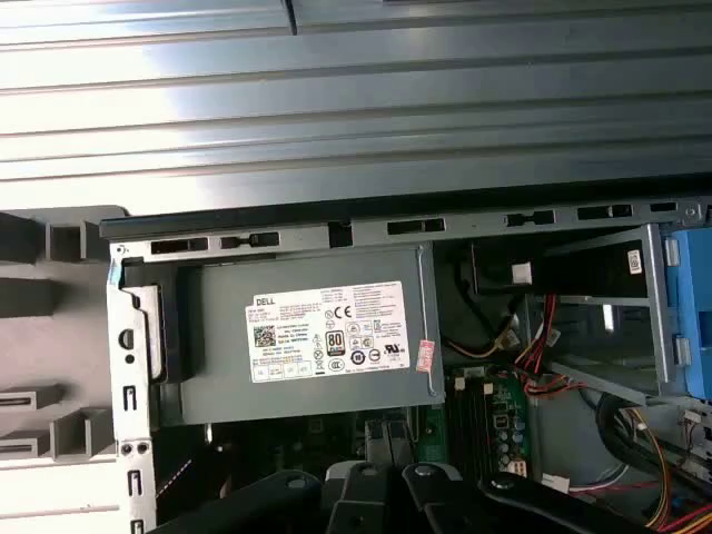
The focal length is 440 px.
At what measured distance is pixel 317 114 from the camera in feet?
1.24

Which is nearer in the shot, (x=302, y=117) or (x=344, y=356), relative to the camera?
(x=344, y=356)

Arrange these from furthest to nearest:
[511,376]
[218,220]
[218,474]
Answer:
1. [511,376]
2. [218,474]
3. [218,220]

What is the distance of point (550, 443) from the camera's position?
14.28 inches

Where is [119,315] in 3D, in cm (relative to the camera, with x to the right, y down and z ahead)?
(-10.8, 1.9, 19.9)

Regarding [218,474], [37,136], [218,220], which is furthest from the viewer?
[37,136]

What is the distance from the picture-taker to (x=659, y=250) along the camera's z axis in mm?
210

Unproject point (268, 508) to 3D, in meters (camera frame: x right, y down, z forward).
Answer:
(-0.019, 0.051, 0.094)

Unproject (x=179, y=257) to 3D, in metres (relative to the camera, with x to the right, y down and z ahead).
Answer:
(-0.082, -0.007, 0.205)

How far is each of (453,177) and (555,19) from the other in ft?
0.56

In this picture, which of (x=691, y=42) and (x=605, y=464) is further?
(x=691, y=42)

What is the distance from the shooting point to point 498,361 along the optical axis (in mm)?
350

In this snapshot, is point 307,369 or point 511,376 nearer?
point 307,369

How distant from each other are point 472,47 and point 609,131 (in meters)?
0.14

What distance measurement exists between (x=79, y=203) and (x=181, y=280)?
9.13 inches

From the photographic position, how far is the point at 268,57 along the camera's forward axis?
380mm

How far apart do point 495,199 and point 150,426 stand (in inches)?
7.51

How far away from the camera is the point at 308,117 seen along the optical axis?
1.242ft

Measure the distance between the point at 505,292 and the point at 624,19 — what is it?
330 mm

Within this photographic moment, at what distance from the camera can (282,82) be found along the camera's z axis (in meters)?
0.38

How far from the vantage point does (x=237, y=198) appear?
0.38 m

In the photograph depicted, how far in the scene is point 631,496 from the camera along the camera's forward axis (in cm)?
36.0

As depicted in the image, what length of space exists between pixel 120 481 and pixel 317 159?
0.27 m
